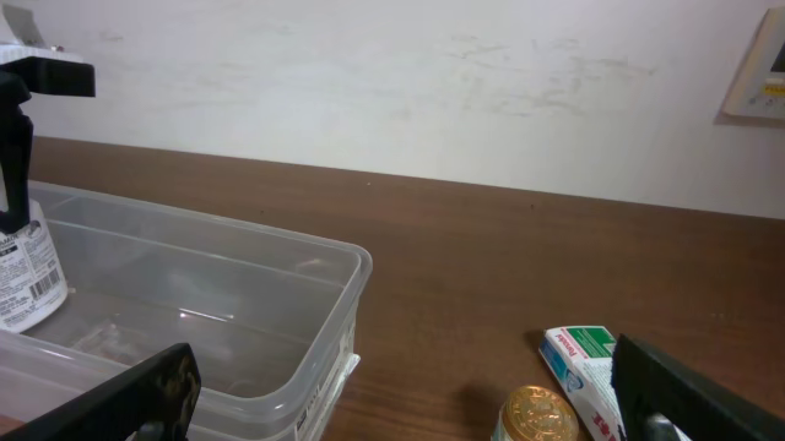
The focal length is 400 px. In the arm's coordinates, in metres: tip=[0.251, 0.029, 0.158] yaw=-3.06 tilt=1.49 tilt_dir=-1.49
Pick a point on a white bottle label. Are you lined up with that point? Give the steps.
White bottle label: at (33, 289)
Where the gripper would land if lowered straight down: below the image
Offset right in the image ≈ -0.268 m
Offset up in the image ≈ 0.171 m
Image right, in the arm's axes = (cos(yaw), sin(yaw)) = (cos(-3.06), sin(-3.06)) = (-0.997, -0.082)
Image up, in the arm's axes = (-sin(yaw), cos(yaw)) = (0.082, -0.997)
Move = offset right * image right + offset up * image up = -0.268 * (-0.997, -0.082) + 0.171 * (0.082, -0.997) = (0.281, -0.149) m
Goal = tip + move = (0.251, 0.029) + (0.281, -0.149) = (0.532, -0.120) m
Length of the move = sqrt(0.281^2 + (-0.149)^2) = 0.318 m
Lined up (within 0.02 m)? 0.318 >= 0.02, so no
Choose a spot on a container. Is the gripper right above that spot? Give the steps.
Container: at (243, 288)
Where the gripper would land if lowered straight down: below the image
Offset right in the image ≈ -0.107 m
Offset up in the image ≈ 0.175 m
Image right, in the arm's axes = (cos(yaw), sin(yaw)) = (cos(-3.06), sin(-3.06)) = (-0.997, -0.082)
Image up, in the arm's axes = (-sin(yaw), cos(yaw)) = (0.082, -0.997)
Move = offset right * image right + offset up * image up = -0.107 * (-0.997, -0.082) + 0.175 * (0.082, -0.997) = (0.121, -0.166) m
Goal = tip + move = (0.251, 0.029) + (0.121, -0.166) = (0.372, -0.137) m
Length of the move = sqrt(0.121^2 + (-0.166)^2) = 0.205 m
Lined up (within 0.02 m)? 0.205 >= 0.02, so no
